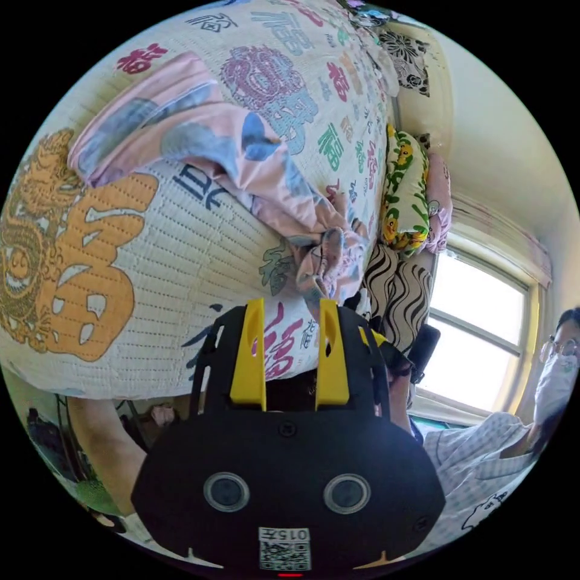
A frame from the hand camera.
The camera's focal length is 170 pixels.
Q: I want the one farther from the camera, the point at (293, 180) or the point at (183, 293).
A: The point at (293, 180)
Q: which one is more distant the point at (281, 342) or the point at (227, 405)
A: The point at (281, 342)
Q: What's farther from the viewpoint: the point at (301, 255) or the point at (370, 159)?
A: The point at (370, 159)
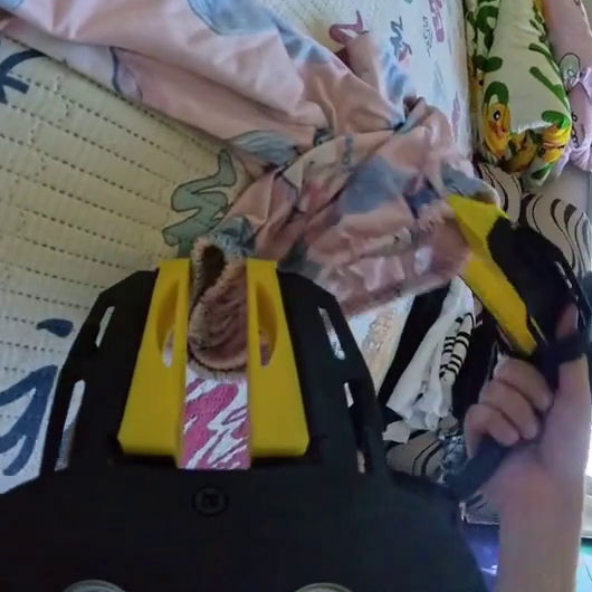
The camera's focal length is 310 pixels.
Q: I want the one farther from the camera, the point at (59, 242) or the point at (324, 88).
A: The point at (324, 88)
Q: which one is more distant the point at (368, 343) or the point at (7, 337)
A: The point at (368, 343)
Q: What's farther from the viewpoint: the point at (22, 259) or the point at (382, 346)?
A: The point at (382, 346)
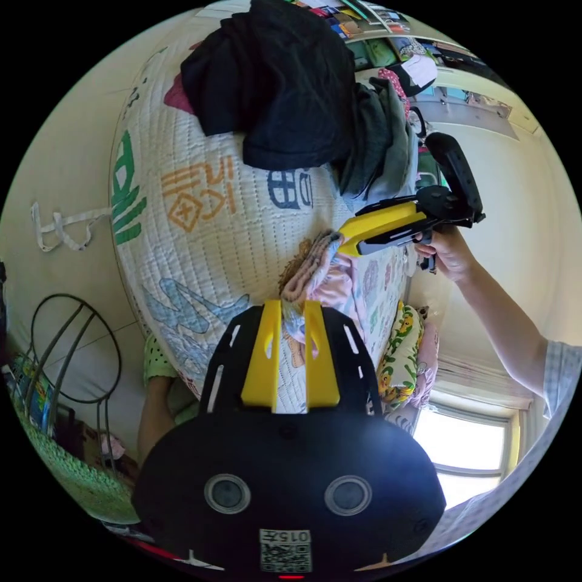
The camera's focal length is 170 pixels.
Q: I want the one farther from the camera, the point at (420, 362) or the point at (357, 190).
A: The point at (420, 362)
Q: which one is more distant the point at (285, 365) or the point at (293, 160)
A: The point at (285, 365)
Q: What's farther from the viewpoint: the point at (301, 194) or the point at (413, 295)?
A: The point at (413, 295)
